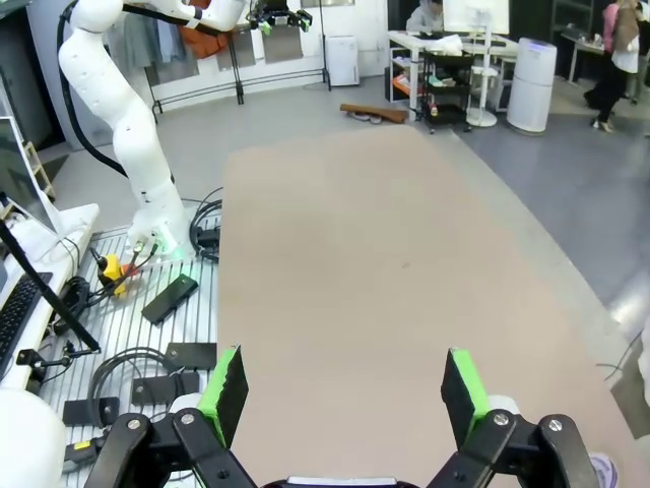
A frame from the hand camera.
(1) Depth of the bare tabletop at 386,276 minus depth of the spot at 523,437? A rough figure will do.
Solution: 0.58 metres
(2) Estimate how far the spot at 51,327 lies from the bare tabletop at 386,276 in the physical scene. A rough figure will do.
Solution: 0.87 metres
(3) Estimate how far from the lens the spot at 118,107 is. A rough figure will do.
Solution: 0.68 metres
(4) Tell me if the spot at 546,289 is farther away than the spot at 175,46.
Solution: no
